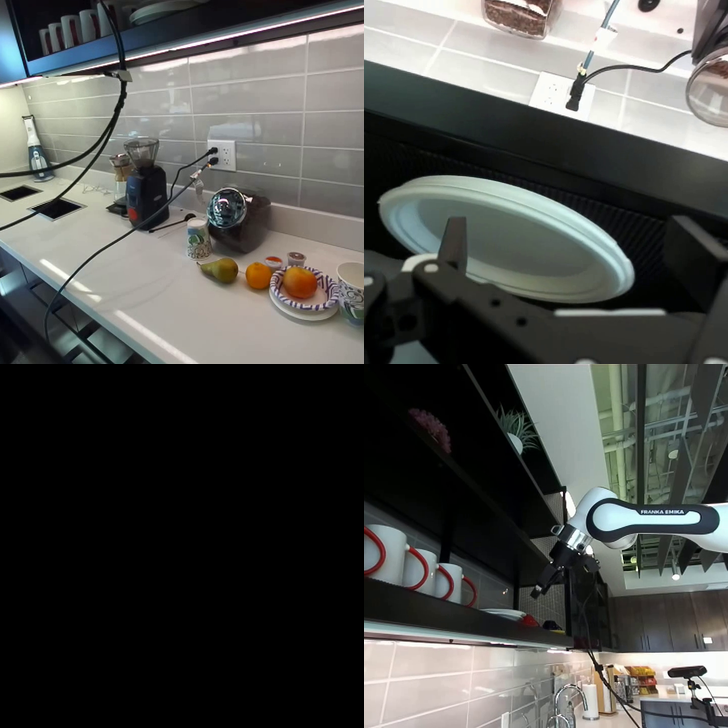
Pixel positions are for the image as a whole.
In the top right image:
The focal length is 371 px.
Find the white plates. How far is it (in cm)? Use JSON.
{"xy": [506, 240], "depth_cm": 32.4}
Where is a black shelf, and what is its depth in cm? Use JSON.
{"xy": [425, 101], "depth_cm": 27.2}
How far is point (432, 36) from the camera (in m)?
0.82
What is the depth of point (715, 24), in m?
0.58
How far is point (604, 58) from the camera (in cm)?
79.5
